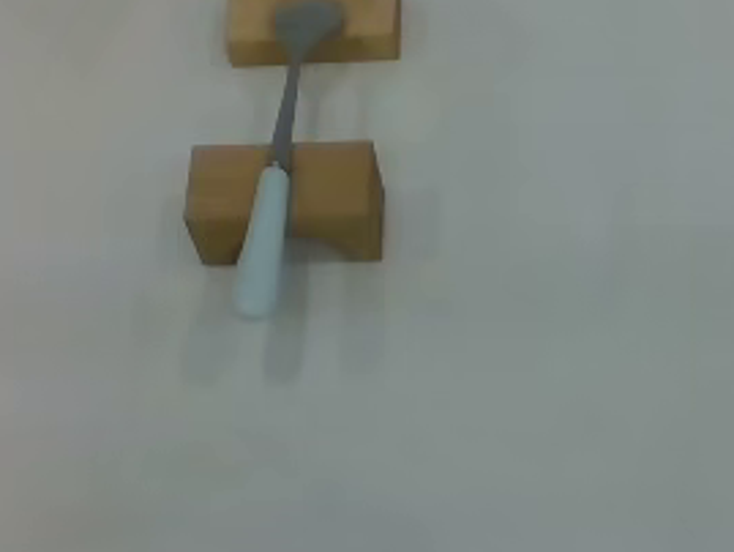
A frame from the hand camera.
Q1. Tell me how far it is between the blue spoon at (271, 178) and the spot at (364, 69). (Unit: mm) Roughly is fine. Return JSON.
A1. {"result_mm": 88}

Q2. How far does the camera sit from the blue spoon at (271, 178)? (Unit: mm) Roughly is fine. Return JSON.
A2. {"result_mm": 535}

Q3. distance camera the spot at (465, 25)
(Unit: mm) Roughly is fine. Return JSON.
A3. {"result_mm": 612}

Q4. Need depth of the spot at (664, 192) from the camera. (Unit: mm) Roughly is fine. Return JSON.
A4. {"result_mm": 563}

Q5. How far does the spot at (69, 200) lie from the point of view of this shot? (Unit: mm) Roughly is fine. Return JSON.
A5. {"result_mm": 587}

Q6. What distance separates the spot at (151, 250) from the camera? (Unit: mm) Roughly is fine. Return JSON.
A6. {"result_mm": 573}

Q7. farther from camera: the spot at (364, 69) or the spot at (626, 408)? Return JSON.
A7. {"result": "spot at (364, 69)"}

